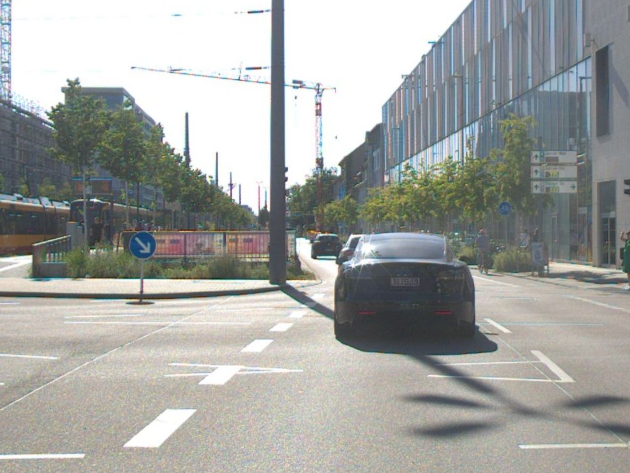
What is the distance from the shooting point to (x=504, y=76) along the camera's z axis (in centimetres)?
6666

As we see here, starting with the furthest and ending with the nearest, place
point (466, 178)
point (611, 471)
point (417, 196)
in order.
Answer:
point (417, 196), point (466, 178), point (611, 471)

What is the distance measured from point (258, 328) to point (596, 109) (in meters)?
33.2

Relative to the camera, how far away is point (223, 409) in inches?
361

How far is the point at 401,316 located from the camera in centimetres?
1397

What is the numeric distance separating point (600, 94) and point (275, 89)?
68.8ft

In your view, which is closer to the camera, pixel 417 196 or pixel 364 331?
pixel 364 331

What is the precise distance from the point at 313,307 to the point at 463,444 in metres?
14.6

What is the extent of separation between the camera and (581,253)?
4995 cm

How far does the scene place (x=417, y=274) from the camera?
45.6 ft

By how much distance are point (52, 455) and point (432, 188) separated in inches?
2404

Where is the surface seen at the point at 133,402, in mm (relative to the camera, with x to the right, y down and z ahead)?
(-1538, 1350, 9363)

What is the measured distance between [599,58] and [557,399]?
39567 mm

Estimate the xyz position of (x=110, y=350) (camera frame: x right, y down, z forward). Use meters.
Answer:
(-2.54, 1.35, 13.67)

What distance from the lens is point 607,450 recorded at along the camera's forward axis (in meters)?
7.19

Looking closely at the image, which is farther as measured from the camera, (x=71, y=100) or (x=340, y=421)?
(x=71, y=100)

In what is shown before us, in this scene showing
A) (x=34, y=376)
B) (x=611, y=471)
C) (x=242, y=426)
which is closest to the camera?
(x=611, y=471)

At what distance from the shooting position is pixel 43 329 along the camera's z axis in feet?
54.7

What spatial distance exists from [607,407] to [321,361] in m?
4.20

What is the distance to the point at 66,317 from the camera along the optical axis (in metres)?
19.1

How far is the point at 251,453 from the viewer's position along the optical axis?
7.32m

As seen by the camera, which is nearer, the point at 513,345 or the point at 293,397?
the point at 293,397

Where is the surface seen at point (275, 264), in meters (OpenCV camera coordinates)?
(-1.10, 0.76, 30.62)
